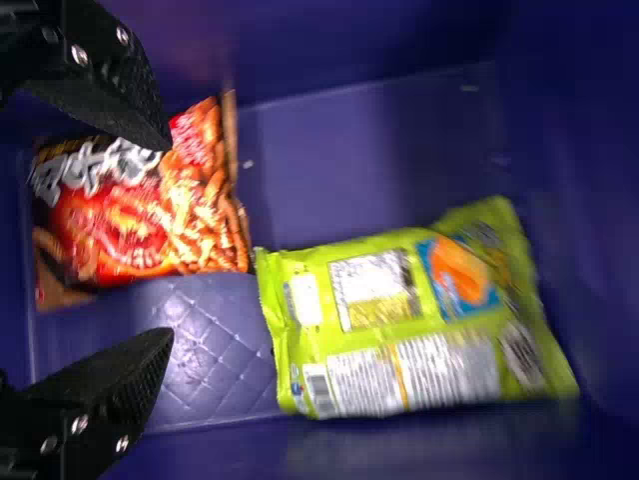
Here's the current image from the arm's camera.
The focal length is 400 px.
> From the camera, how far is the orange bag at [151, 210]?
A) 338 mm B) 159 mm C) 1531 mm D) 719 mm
A) 338 mm
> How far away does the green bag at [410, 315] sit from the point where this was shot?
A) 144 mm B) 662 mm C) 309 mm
C) 309 mm
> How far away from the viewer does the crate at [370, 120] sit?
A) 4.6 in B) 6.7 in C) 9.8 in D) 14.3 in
D) 14.3 in
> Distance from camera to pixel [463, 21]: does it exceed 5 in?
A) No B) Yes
B) Yes
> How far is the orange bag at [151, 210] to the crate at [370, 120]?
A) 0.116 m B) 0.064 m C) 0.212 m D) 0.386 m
C) 0.212 m
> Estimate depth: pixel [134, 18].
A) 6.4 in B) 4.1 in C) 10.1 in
C) 10.1 in
